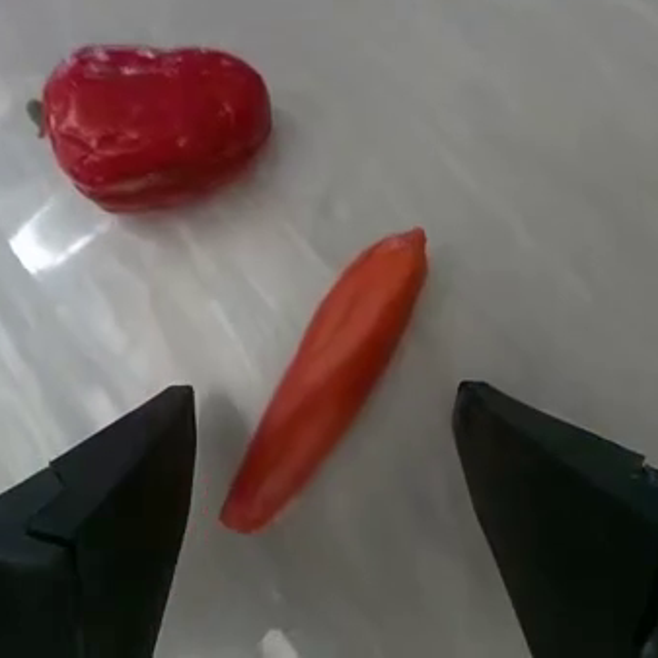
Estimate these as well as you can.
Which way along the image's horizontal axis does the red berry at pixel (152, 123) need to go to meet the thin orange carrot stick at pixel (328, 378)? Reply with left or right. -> right
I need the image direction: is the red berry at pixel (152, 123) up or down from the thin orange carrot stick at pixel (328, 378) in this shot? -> up
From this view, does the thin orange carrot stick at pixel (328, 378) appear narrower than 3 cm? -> yes
